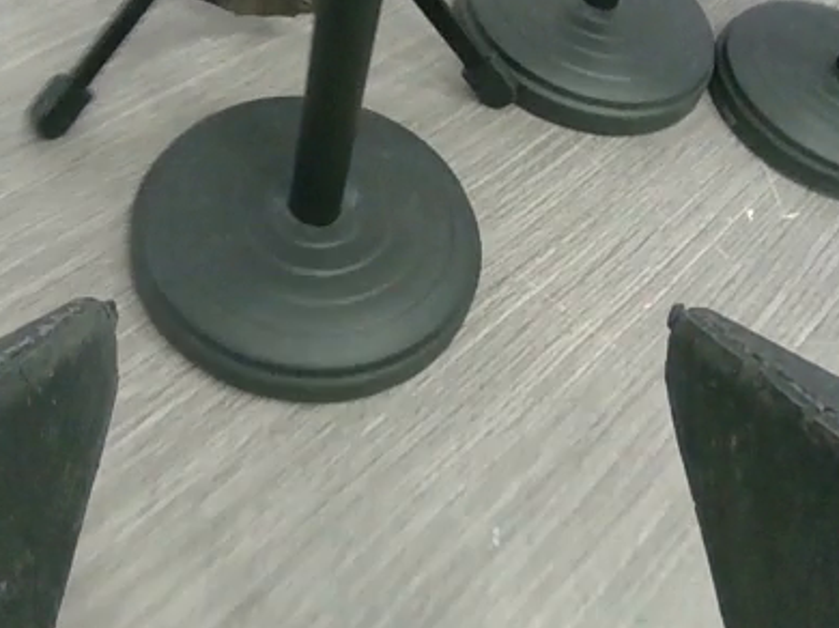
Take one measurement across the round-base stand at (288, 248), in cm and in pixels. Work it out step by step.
Physical size ≈ 10.8 cm
Edges: (133, 218), (477, 285)
Apparent size = √((477 - 133)² + (285 - 218)²) = 350 px
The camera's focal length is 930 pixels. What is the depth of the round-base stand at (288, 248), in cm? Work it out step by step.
Distance = focal length · physical size / apparent size = 930 · 10.8 / 350 = 28.7 cm
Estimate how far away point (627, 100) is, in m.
0.358
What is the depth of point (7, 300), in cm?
27.3
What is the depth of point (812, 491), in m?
0.097
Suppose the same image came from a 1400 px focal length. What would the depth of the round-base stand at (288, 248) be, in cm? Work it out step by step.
Distance = focal length · physical size / apparent size = 1400 · 10.8 / 350 = 43.2 cm
